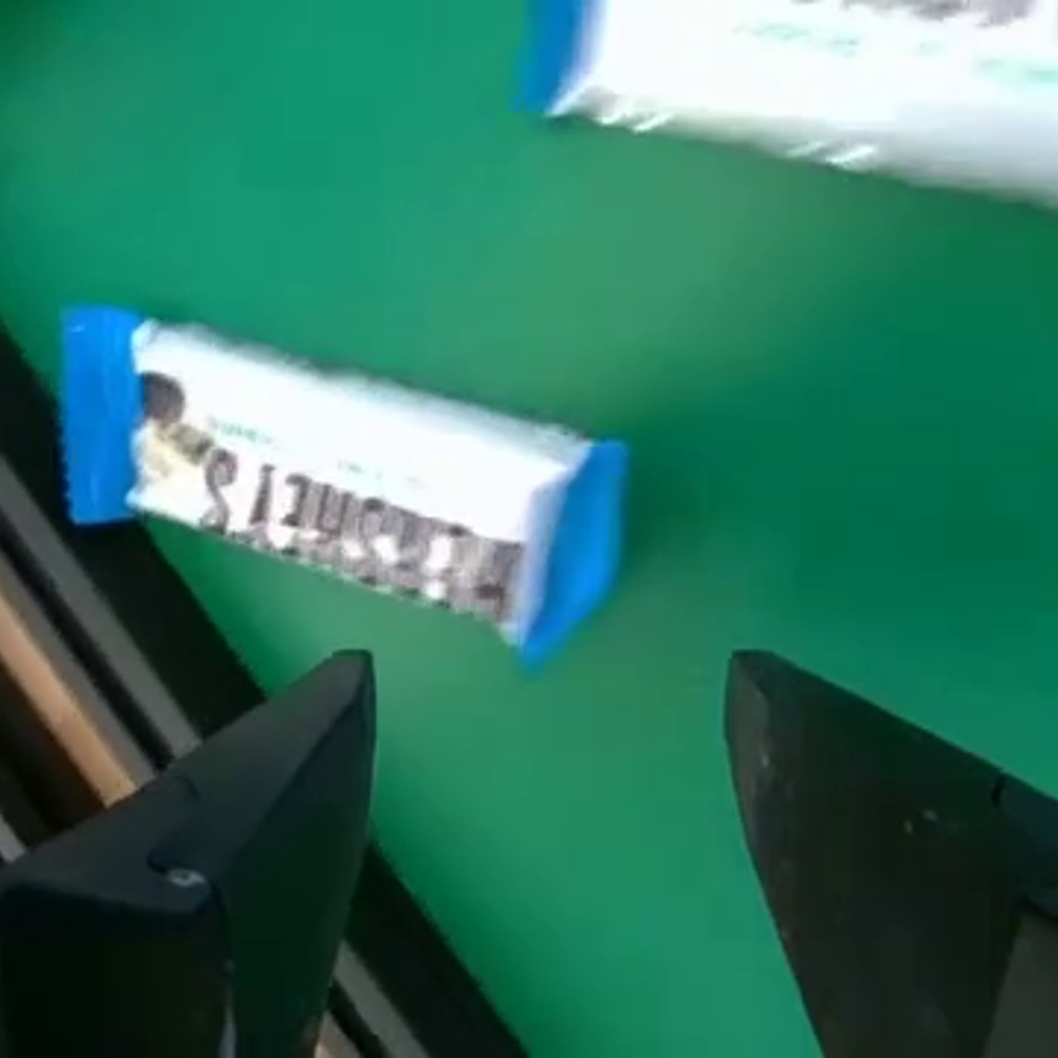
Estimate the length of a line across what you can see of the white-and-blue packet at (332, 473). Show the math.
Physical span ≈ 2.8 cm
Endpoints: (307, 565), (359, 378)
Span in pixels = √((359 − 307)² + (565 − 378)²) = 194 px
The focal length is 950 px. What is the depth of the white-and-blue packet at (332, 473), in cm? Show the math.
Distance = focal length × physical span / span in pixels = 950 × 2.8 / 194 = 13.7 cm
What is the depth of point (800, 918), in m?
0.086
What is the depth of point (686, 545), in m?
0.124
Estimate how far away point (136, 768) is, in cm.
15.6
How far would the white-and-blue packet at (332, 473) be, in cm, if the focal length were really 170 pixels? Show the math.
Distance = focal length × physical span / span in pixels = 170 × 2.8 / 194 = 2.5 cm
